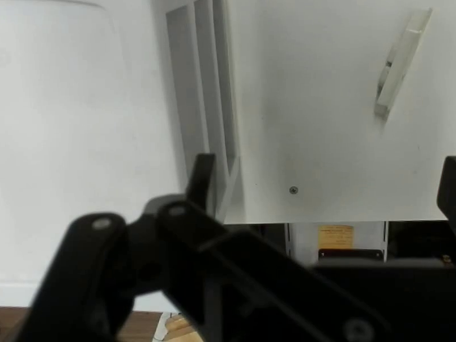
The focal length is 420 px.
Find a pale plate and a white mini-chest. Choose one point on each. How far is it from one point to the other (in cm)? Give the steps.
Pale plate: pixel (404, 65), depth ~ 34.2 cm
White mini-chest: pixel (29, 132), depth ~ 20.5 cm
Gap in the image plane ~ 24.2 cm
Depth gap = 34.2 - 20.5 = 13.7 cm
Straight-line distance = sqrt(gap in the image plane**2 + depth gap**2) = sqrt(24.2**2 + 13.7**2) = 27.8 cm
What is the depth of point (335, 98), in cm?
35.9
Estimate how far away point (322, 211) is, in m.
0.406
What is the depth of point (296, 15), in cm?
33.4
